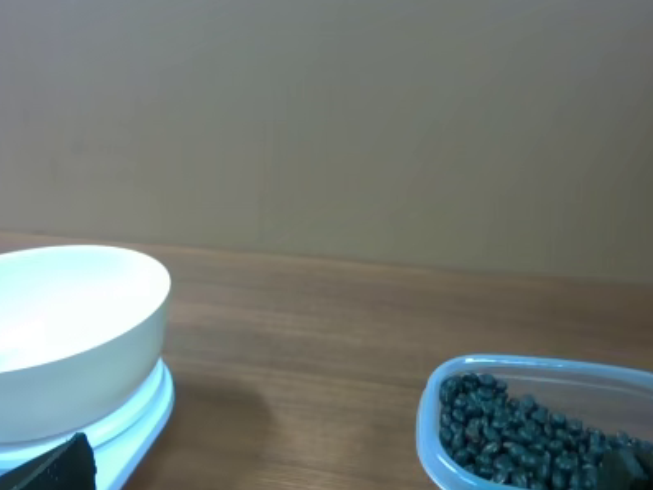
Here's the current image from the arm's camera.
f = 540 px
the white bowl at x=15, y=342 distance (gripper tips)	0.377 meters
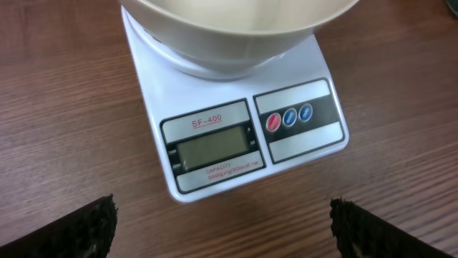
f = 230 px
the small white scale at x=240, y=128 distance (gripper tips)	0.089 meters
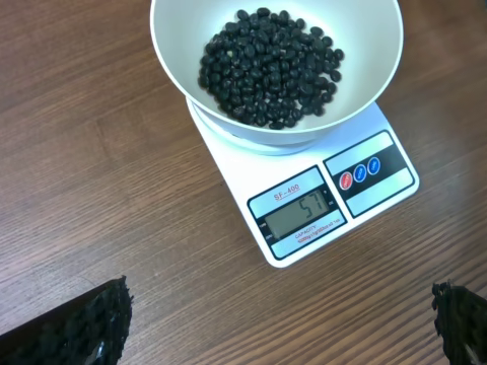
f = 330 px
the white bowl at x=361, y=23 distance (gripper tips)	0.241 meters
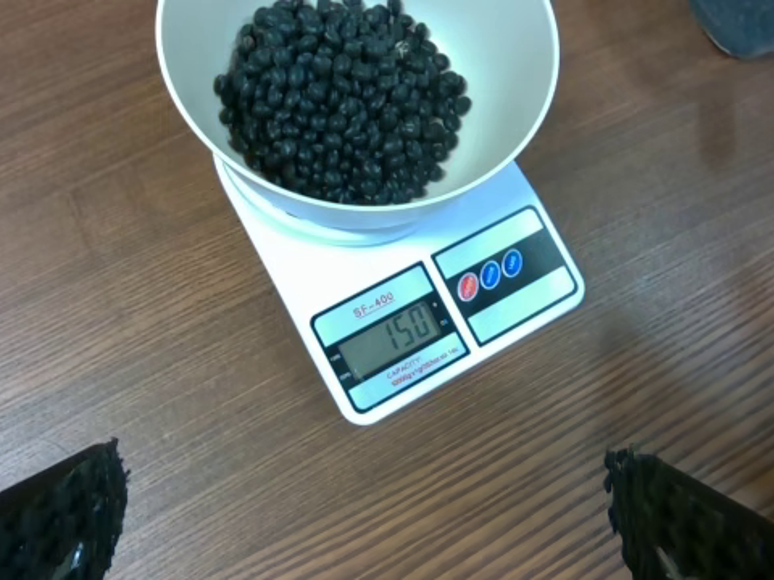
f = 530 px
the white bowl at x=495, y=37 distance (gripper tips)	0.240 meters
